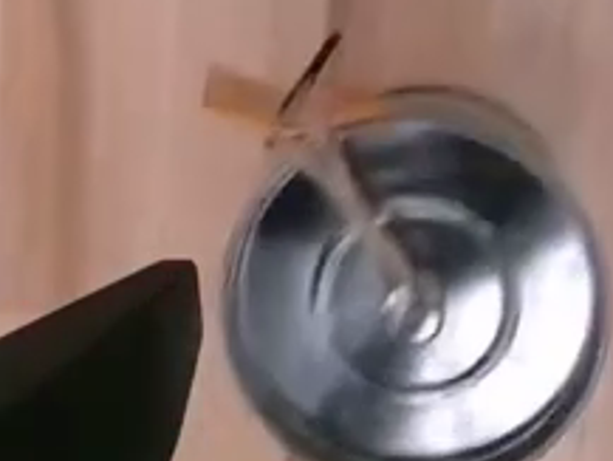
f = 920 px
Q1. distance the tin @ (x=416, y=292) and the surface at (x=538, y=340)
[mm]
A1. Around 27 mm.

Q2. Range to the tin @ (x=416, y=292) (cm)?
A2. Around 18.2 cm.

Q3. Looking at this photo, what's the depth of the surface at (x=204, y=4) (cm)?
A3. Around 26.7 cm.

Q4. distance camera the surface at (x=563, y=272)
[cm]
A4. Around 17.8 cm.

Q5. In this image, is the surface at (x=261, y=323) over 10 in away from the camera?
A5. No.

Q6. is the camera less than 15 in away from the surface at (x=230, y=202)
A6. Yes.

